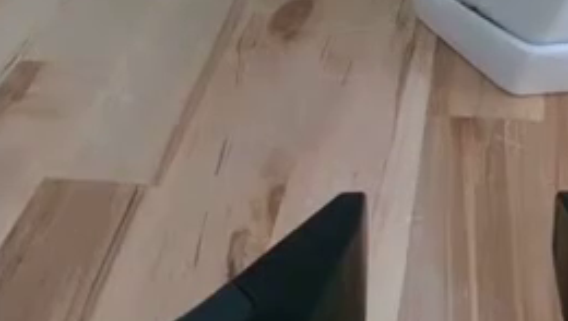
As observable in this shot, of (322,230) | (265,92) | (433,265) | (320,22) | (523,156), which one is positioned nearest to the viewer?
(322,230)

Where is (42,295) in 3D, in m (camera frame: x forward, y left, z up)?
(0.236, 0.072, -0.041)

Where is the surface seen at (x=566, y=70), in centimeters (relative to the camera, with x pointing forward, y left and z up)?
(25.0, -10.5, 3.3)

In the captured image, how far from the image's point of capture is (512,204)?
229mm

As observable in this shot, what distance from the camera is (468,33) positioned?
0.884 ft

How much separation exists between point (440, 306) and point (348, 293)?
5.23 inches

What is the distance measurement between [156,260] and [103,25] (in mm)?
140

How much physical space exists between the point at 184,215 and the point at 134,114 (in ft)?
0.193

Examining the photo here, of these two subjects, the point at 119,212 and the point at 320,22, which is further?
the point at 320,22

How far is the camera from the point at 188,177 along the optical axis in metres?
0.260

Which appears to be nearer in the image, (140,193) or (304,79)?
(140,193)

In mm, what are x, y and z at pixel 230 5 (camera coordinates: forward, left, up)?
(332, 24, 72)

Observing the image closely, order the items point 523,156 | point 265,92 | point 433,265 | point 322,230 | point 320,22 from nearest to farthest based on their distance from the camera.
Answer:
1. point 322,230
2. point 433,265
3. point 523,156
4. point 265,92
5. point 320,22

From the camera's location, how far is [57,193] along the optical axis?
0.265 metres

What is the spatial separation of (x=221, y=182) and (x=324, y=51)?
0.255 ft

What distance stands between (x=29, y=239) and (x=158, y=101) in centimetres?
7.1

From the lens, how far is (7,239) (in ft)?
0.833

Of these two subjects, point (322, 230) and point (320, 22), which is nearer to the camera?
point (322, 230)

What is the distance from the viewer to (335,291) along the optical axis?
3.04 inches

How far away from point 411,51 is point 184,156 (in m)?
0.101

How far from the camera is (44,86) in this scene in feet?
1.015

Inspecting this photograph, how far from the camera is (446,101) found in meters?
0.267

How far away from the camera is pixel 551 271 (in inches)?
8.25
